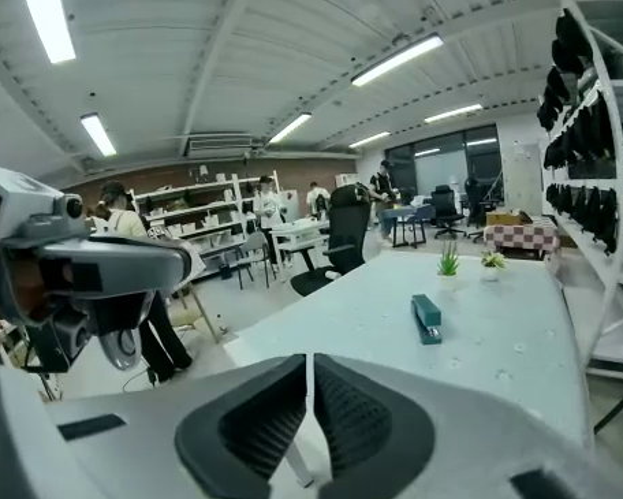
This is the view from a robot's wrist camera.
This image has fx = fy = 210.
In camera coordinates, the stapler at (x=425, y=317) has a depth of 0.32 meters.
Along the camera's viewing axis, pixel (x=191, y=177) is 3.84 meters out.
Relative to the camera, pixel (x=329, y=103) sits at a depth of 3.41 meters.
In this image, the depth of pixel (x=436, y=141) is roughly 4.70 meters.
